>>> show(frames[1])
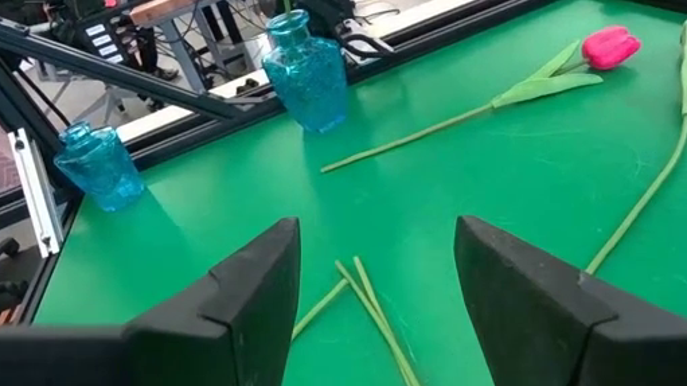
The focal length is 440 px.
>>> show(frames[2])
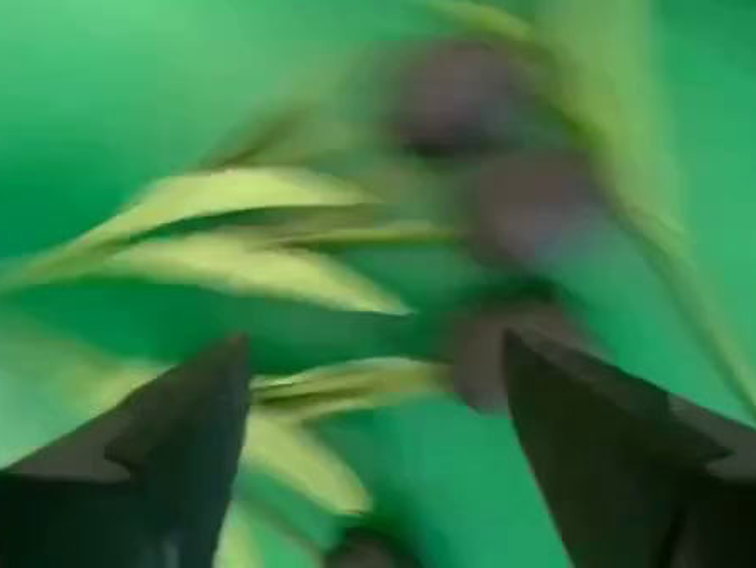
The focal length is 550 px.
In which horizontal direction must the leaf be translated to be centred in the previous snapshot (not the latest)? left
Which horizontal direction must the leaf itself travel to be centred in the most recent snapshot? right
